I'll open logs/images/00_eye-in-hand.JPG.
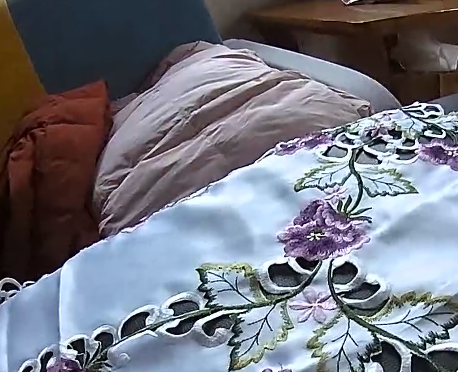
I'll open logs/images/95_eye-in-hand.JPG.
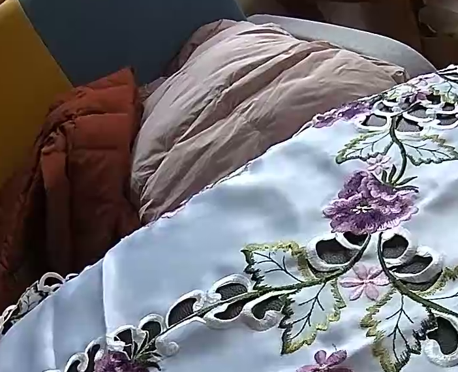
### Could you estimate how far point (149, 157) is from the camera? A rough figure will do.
54 centimeters

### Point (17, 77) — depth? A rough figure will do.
74 centimeters

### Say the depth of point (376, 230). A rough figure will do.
24 centimeters

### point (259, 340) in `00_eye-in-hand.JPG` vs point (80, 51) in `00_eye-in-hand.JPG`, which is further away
point (80, 51) in `00_eye-in-hand.JPG`

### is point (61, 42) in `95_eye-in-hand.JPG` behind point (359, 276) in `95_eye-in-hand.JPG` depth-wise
yes

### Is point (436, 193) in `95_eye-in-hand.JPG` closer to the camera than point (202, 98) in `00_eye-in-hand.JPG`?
yes

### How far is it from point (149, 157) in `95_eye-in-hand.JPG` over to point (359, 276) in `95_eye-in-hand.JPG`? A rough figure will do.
38 centimeters

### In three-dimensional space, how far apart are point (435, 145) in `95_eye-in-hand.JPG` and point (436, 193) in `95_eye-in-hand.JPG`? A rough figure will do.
6 centimeters

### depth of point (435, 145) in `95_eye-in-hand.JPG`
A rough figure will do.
28 centimeters

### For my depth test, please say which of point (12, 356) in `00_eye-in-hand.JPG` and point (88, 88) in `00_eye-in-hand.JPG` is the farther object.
point (88, 88) in `00_eye-in-hand.JPG`

